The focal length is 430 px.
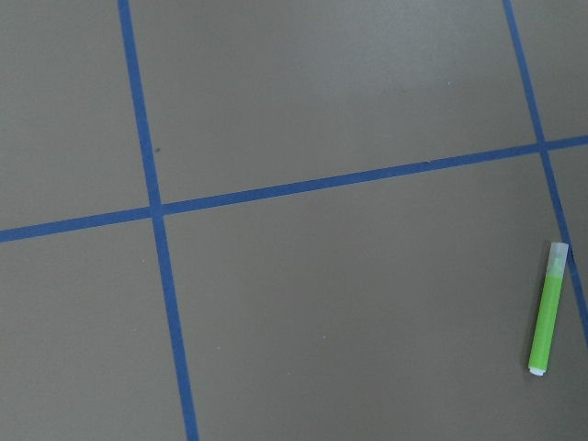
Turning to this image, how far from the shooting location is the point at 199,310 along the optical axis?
38.6cm

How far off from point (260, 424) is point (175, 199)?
0.714 feet

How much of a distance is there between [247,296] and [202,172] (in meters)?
0.123

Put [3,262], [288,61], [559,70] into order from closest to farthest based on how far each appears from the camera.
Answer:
[3,262] → [288,61] → [559,70]

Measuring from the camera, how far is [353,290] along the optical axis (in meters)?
0.410

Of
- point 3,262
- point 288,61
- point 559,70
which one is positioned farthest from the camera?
point 559,70

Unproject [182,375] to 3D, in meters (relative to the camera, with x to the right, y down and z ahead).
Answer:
(-0.099, 0.136, 0.378)

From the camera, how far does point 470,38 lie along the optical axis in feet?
1.512

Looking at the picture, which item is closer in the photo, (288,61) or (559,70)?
(288,61)

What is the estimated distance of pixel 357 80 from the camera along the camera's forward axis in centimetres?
43.5

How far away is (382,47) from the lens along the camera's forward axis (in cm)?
44.3

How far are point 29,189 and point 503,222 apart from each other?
1.495ft

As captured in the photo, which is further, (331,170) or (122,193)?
(331,170)

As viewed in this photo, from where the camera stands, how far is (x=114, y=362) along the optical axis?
0.371 meters

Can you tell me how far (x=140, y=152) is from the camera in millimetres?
393

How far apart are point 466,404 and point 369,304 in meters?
0.137

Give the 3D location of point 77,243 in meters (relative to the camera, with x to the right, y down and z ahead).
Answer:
(-0.191, 0.019, 0.376)

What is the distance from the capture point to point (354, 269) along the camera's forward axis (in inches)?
16.24

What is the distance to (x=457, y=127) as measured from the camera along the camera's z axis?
1.465 ft

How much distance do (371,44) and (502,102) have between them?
155 mm

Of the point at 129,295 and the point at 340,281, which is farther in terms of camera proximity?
the point at 340,281

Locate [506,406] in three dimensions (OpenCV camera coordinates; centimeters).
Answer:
(21.1, 18.3, 42.2)

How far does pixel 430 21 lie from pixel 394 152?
153 millimetres
